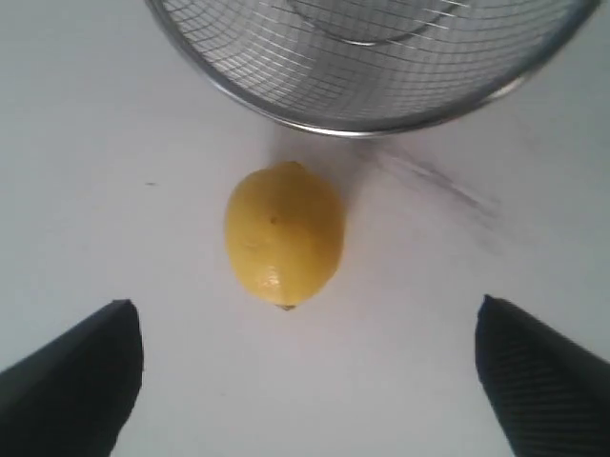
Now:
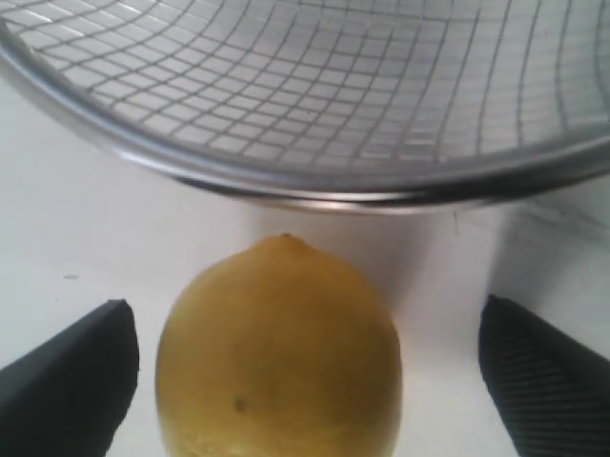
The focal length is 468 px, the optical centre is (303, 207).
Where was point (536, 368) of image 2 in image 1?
on the gripper
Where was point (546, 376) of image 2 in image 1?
on the gripper
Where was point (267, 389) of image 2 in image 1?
[286, 215]
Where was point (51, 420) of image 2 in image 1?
on the gripper
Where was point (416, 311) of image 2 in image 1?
[353, 216]
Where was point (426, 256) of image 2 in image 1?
[362, 187]
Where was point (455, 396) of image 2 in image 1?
[368, 262]
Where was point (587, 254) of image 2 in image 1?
[439, 192]
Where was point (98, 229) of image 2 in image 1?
[175, 156]
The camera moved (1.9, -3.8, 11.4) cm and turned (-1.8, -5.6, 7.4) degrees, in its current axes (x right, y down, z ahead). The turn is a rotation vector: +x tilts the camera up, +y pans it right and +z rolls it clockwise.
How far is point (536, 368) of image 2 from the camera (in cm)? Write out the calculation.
Same point in image 1: it moves with the camera, so can't triangulate
Depth ≈ 9.5 cm
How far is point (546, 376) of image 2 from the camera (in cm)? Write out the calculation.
Same point in image 1: it moves with the camera, so can't triangulate
Depth ≈ 9.1 cm
